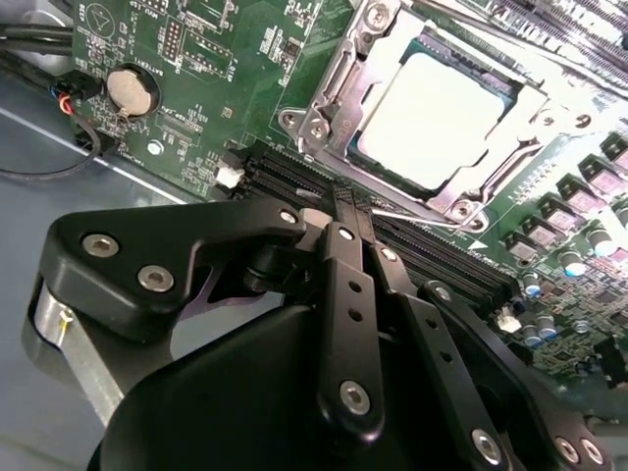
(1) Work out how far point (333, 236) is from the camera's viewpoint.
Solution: Point (333, 236) sits about 11.4 centimetres away.
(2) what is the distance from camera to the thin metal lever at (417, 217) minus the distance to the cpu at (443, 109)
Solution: 3.9 centimetres.
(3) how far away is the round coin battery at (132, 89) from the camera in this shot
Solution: Around 16.3 centimetres.
